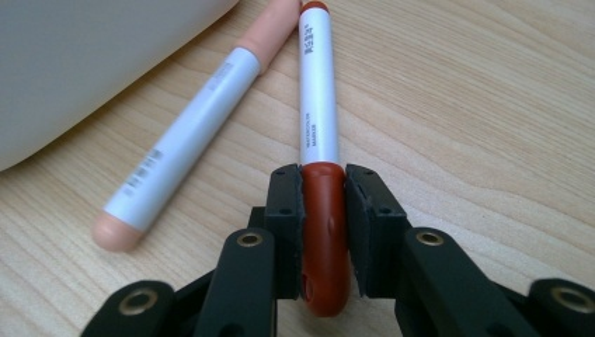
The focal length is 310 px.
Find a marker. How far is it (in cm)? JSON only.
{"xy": [135, 205], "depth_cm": 10.1}
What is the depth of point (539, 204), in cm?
11.8
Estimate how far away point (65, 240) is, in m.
0.11
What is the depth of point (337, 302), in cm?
7.8
